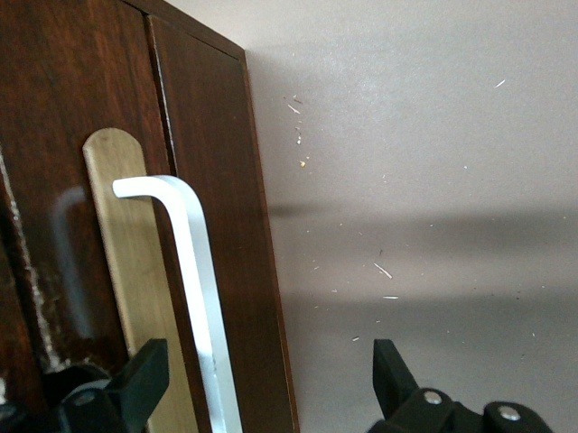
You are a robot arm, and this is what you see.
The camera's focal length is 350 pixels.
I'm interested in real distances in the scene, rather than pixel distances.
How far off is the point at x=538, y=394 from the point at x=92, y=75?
Going straight from the point at x=92, y=75 to the point at x=538, y=394 covers 34 cm.
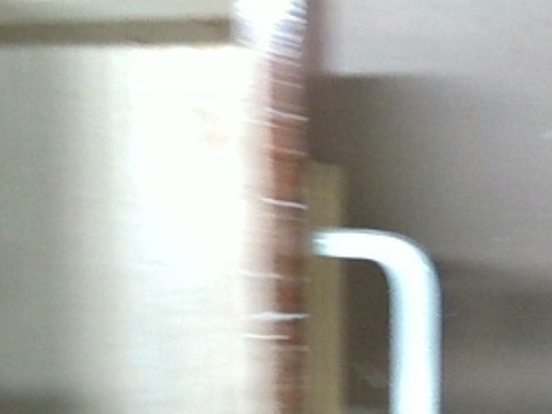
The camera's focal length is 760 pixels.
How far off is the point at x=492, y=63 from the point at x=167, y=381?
Going straight from the point at x=167, y=381 to the point at x=492, y=63 covers 21 cm.
